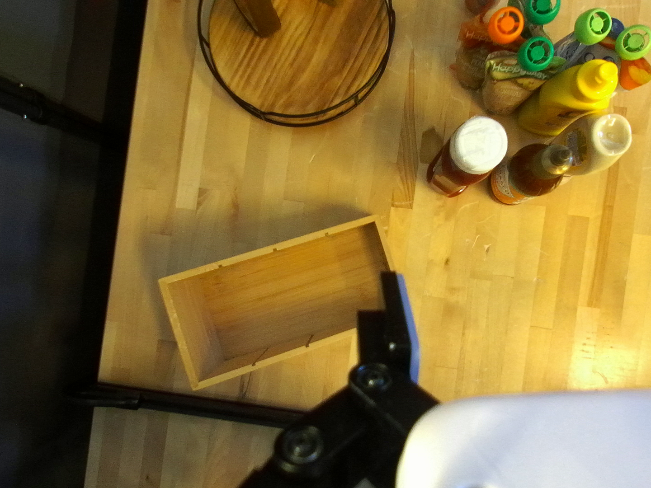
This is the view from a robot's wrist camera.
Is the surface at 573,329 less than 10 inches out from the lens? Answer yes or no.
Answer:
no
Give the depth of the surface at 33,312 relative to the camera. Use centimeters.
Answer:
I'd say 71.4 centimeters.
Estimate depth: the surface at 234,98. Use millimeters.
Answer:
Looks like 609 millimeters.
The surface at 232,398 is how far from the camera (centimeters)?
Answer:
Estimated at 62.7 centimeters.
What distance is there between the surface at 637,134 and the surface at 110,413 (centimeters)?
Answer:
Straight line: 77.8 centimeters.
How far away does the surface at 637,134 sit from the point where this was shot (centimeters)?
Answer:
It's roughly 59.5 centimeters from the lens.
